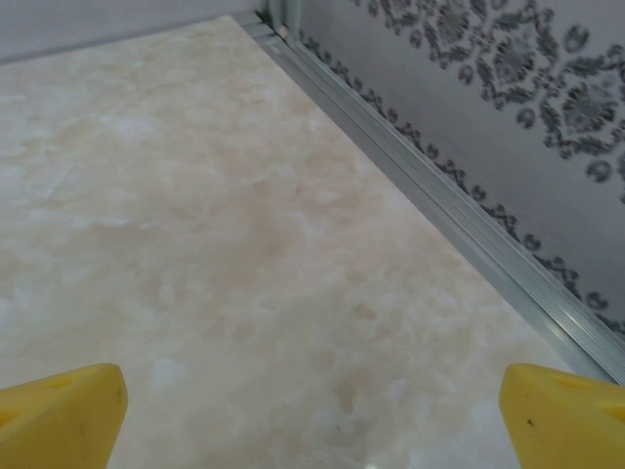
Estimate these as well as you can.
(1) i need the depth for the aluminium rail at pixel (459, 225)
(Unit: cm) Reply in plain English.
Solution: It's about 26.7 centimeters away.
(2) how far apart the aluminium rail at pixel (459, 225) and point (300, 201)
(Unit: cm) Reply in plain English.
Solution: My estimate is 11.2 centimeters.
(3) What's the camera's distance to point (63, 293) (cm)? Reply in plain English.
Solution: The camera is 20.6 centimeters from point (63, 293).
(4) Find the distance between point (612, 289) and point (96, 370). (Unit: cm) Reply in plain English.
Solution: Estimated: 28.7 centimeters.
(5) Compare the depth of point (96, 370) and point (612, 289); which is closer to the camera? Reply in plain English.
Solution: Point (96, 370) is nearer the lens.
